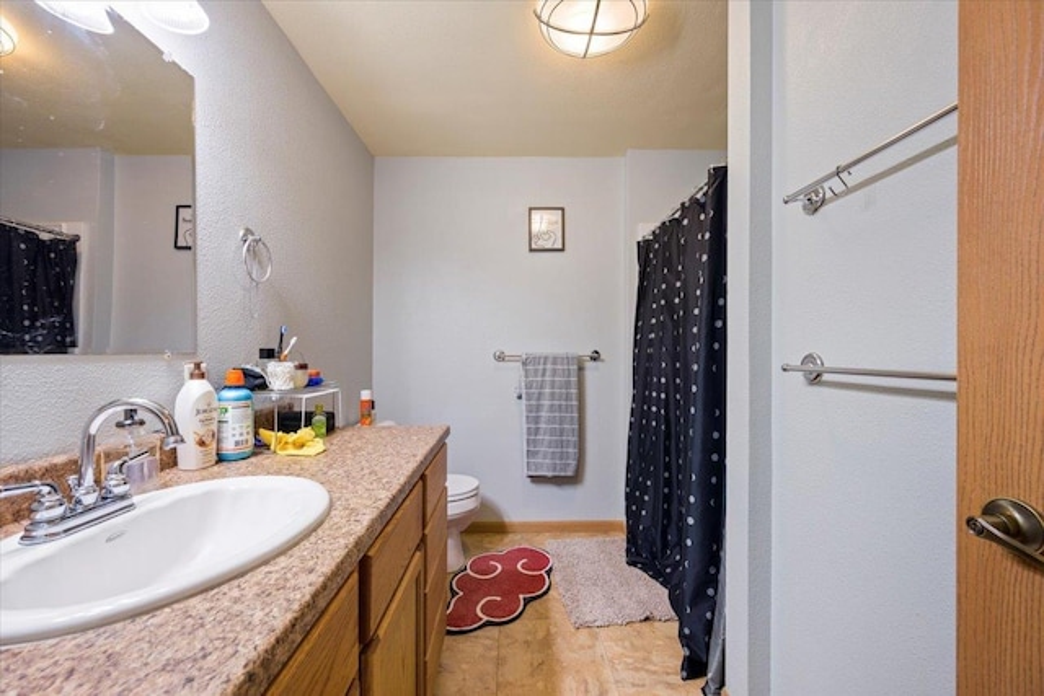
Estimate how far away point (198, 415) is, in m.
0.88
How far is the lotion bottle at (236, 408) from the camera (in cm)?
96.6
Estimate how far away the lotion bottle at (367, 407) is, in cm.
151.3
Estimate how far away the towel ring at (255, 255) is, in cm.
124.7
